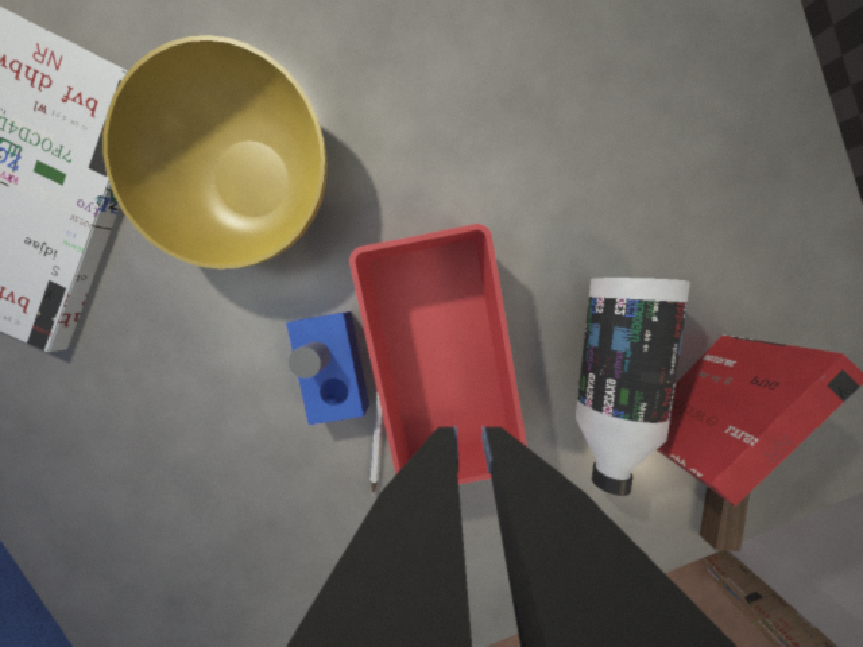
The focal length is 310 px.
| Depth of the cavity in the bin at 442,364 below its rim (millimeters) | 51 |
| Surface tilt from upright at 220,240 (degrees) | 48 |
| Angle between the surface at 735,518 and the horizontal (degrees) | 0 |
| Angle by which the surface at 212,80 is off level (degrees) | 55 |
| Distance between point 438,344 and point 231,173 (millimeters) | 235 |
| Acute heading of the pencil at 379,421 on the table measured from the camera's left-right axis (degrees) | 84 |
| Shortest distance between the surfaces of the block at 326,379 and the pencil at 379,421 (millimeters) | 7 |
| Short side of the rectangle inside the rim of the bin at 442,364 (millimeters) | 97 |
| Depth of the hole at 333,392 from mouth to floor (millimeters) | 19 |
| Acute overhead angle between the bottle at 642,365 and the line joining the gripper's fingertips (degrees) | 86 |
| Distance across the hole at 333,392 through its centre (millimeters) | 25 |
